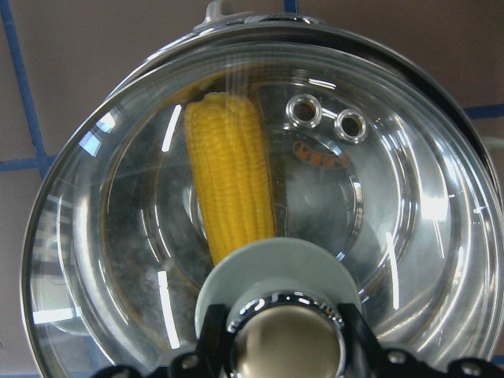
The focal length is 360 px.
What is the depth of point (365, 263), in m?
0.258
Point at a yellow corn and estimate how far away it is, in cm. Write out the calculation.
Position in the image: (224, 141)
Edge pixels: (194, 181), (267, 168)
Size in the image = sqrt((267 - 194)^2 + (181 - 168)^2) = 74 px
Actual size: about 4.8 cm
Depth = focal length * actual size / size in the image = 360 * 4.8 / 74 = 23.4 cm
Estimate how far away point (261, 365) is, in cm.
12.9
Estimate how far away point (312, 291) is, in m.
0.141
